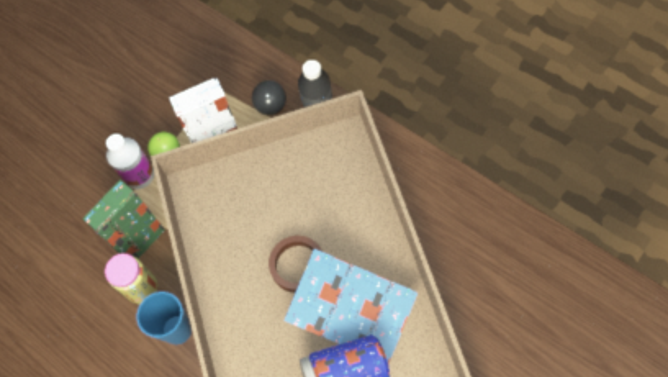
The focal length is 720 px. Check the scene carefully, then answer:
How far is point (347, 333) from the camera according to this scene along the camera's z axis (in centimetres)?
117.5

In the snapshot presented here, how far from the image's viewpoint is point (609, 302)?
1.21 meters

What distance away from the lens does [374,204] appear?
1.31 metres

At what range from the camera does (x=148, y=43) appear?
1.50 m

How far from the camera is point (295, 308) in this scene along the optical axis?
117.2 cm

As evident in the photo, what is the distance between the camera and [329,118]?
1366 millimetres

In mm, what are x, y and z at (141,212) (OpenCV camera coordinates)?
(-328, 41, 1215)

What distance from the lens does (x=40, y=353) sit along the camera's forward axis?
124.0cm

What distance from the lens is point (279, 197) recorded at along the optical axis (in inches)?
52.25

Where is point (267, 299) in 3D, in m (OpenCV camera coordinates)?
(-0.117, 0.194, 1.249)

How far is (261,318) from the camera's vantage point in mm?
1235

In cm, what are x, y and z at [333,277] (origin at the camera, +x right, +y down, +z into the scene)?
(-0.2, 14.8, 118.3)

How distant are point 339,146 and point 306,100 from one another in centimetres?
10.8

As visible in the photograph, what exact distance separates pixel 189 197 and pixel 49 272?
11.42 inches
